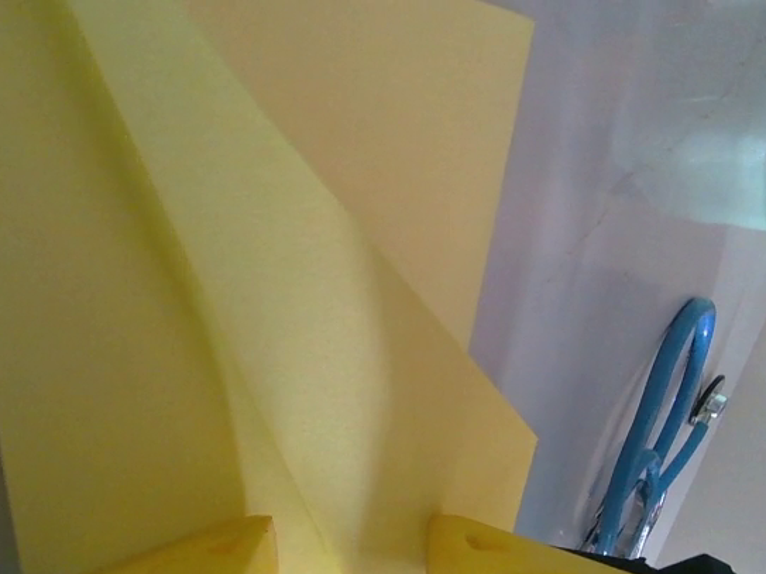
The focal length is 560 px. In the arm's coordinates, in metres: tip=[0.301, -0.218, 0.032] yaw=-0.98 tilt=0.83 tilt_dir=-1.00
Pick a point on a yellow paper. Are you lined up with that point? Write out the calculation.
Yellow paper: pixel (392, 95)
Where the gripper would land, going straight down: (305, 511)
Error right in the picture ≈ 0.024 m
Error up in the picture ≈ 0.068 m
Picture right, in the arm's axes = (cos(yaw), sin(yaw)) = (cos(-0.98), sin(-0.98)) = (0.557, -0.830)
Picture up, in the arm's axes = (-sin(yaw), cos(yaw)) = (0.830, 0.557)
Move = error right × picture right + error up × picture up = 0.024 × (0.557, -0.830) + 0.068 × (0.830, 0.557) = (0.070, 0.018) m
Target = tip + move = (0.301, -0.218) + (0.070, 0.018) = (0.371, -0.200) m
Length of the move = √(0.070² + 0.018²) = 0.072 m
Lined up (within 0.02 m)? 0.072 ≥ 0.02, so no
